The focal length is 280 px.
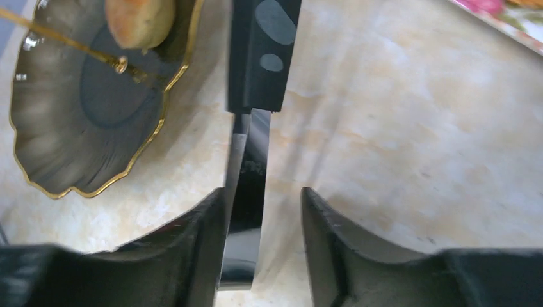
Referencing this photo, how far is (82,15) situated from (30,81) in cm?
8.6

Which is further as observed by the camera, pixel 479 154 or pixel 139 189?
pixel 139 189

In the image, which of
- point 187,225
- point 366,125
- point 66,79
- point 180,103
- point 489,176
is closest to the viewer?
point 187,225

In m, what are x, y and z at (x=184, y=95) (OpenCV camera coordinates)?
(-0.070, -0.048, 0.224)

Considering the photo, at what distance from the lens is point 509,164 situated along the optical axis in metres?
0.126

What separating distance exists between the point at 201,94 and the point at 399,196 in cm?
15.7

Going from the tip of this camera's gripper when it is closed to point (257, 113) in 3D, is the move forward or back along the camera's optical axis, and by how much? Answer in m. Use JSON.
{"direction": "back", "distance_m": 0.025}

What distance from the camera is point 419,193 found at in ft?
0.460

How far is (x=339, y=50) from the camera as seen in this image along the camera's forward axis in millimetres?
171

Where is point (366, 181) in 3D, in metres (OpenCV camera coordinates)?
(0.052, 0.014, 0.152)

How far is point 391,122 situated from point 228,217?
0.329ft

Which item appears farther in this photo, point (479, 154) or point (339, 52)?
point (339, 52)

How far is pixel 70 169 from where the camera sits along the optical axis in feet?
0.778

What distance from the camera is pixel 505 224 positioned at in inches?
4.84

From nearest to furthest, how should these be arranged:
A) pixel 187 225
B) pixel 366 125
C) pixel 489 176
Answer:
pixel 187 225 → pixel 489 176 → pixel 366 125

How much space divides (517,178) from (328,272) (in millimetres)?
107

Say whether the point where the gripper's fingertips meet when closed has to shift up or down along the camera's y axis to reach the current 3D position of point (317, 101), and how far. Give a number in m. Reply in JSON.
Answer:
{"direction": "up", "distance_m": 0.054}

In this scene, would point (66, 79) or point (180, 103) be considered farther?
point (66, 79)

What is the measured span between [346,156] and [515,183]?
0.077m

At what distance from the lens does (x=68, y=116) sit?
27.4 cm

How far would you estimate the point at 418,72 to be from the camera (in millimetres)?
149

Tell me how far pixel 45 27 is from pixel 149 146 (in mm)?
184

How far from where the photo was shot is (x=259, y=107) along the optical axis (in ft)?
0.404

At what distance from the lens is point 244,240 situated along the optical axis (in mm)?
130

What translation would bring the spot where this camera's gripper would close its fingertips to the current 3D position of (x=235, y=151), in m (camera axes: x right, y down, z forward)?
(-0.012, -0.022, -0.022)

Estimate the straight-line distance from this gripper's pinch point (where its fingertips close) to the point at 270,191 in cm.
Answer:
2.9

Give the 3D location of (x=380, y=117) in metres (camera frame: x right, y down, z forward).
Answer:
(0.060, -0.021, 0.154)
